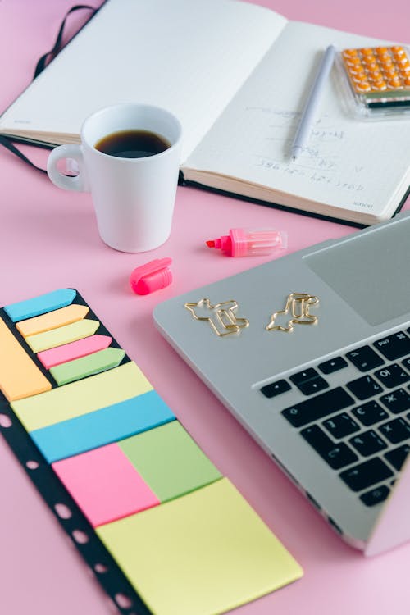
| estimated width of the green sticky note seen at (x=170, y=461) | 1.8 inches |
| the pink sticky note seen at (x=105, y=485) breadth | 2.0 inches |
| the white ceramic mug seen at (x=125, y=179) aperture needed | 4.5 inches |
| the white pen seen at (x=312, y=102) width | 0.4 inches |
